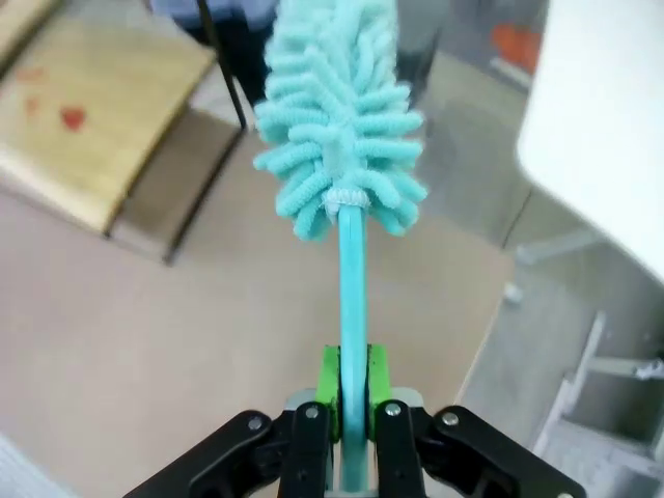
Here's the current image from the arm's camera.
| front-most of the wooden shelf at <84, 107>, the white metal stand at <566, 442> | wooden shelf |
